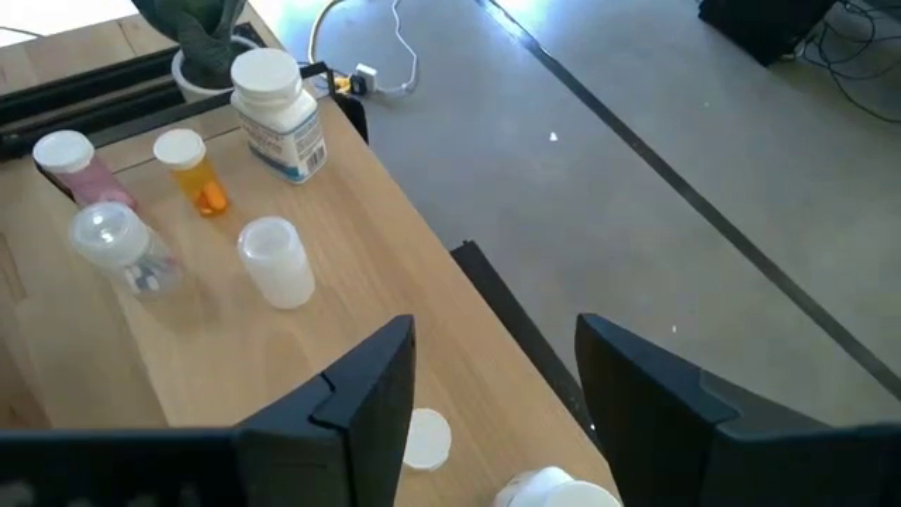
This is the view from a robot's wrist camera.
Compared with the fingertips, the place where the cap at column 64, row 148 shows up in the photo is higher.
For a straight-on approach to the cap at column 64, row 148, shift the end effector 24cm to the left and 2cm up.
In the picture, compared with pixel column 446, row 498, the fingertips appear higher.
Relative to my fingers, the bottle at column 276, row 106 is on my left.
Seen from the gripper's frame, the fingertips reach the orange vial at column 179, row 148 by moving 18cm to the left, 2cm up and 18cm forward.
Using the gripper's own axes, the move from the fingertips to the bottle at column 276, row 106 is 12cm to the left, 4cm up and 20cm forward.
